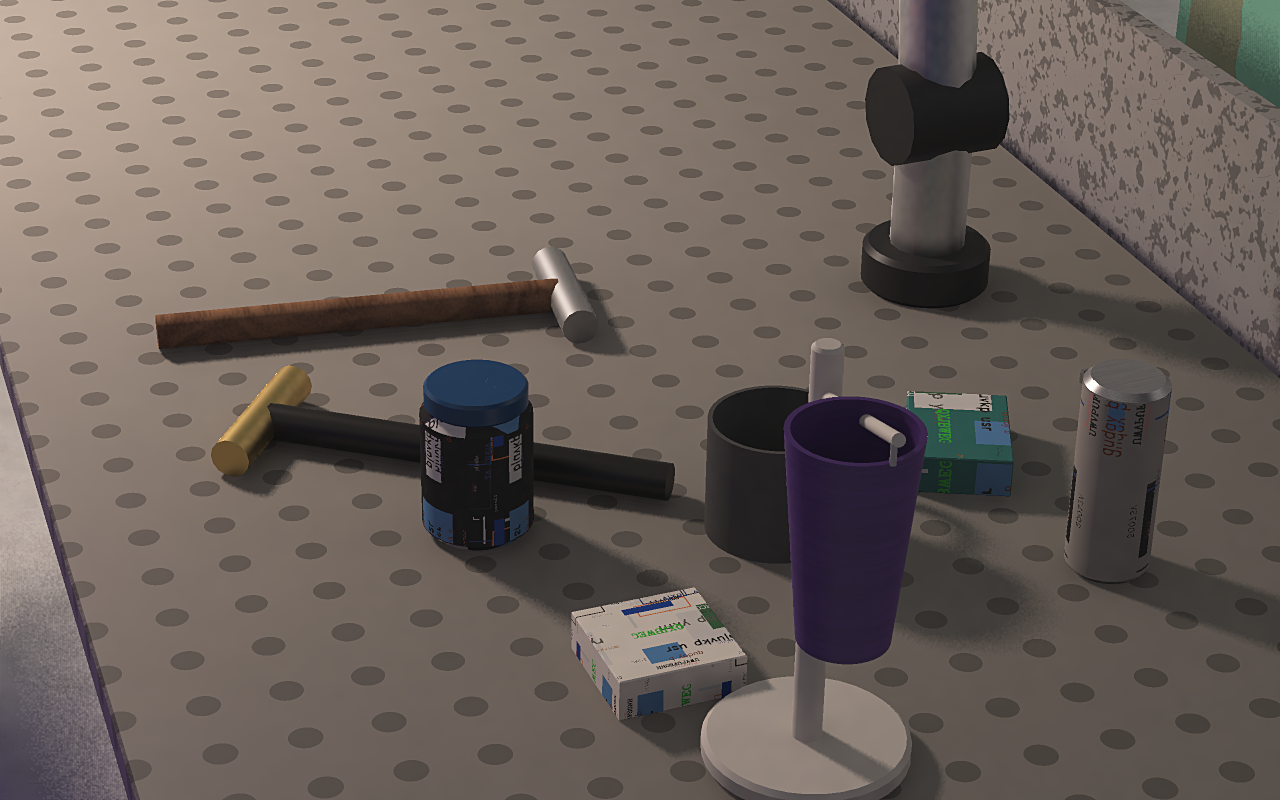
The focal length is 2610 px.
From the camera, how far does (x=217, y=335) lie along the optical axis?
6.126 feet

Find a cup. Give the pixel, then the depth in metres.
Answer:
(849, 523), 1.202 metres

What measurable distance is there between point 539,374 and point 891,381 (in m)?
0.249

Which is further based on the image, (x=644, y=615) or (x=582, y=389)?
(x=582, y=389)

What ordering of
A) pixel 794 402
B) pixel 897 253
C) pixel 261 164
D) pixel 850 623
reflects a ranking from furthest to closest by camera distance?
pixel 261 164 → pixel 897 253 → pixel 794 402 → pixel 850 623

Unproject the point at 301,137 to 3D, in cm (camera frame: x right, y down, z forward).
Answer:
(-28.8, -22.3, 221.9)

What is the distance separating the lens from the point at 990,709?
1.497 m

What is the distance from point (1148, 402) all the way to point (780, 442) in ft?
0.829

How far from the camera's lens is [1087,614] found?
1.586m

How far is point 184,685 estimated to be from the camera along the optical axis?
1.506 m

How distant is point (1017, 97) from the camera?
91.68 inches

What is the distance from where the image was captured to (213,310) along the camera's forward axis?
6.143 ft

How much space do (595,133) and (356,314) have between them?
0.422 m

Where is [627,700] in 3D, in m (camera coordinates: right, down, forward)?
(-0.007, 0.170, 1.476)

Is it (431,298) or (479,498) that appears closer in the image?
(479,498)

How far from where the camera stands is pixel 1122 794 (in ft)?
4.686

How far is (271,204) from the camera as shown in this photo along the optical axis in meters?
2.097

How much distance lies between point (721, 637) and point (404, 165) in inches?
30.62
